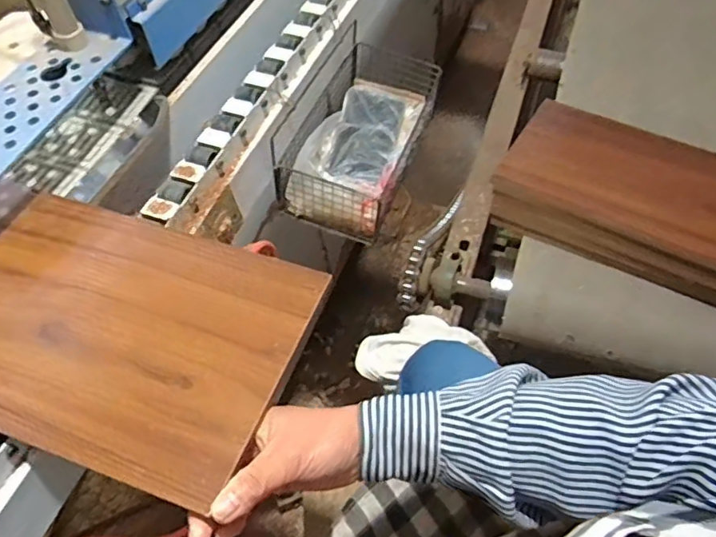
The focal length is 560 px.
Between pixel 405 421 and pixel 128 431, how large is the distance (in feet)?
0.638

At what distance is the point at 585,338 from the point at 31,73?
2.235 ft

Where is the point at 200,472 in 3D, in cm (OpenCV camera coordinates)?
(-10.1, 13.2, 36.9)

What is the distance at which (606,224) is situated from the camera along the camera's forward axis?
0.683m

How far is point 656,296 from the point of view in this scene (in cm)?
70.4

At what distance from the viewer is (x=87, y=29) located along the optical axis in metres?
0.568

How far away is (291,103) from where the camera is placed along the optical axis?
25.98 inches

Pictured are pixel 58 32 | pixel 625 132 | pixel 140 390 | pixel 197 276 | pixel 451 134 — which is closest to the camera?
pixel 140 390

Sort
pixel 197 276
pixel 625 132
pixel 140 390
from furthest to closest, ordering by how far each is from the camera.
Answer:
pixel 625 132, pixel 197 276, pixel 140 390

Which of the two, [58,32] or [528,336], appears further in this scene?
[528,336]

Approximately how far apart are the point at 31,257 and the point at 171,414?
0.199 m

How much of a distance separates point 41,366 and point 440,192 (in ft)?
4.936

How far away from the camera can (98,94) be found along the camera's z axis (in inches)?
24.41

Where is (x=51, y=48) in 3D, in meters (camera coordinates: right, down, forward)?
(-0.298, -0.215, 0.569)

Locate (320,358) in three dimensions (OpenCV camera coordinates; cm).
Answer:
(-9.4, 23.1, 144.4)

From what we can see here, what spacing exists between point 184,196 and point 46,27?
0.709ft

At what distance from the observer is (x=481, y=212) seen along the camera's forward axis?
0.905 m

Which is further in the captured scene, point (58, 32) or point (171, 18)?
point (171, 18)

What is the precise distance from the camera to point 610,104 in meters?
1.074

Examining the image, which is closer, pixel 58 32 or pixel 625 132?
pixel 58 32

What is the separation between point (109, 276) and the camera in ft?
1.523

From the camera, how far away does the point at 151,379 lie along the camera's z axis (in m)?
0.412

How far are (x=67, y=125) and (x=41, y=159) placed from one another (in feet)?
0.162
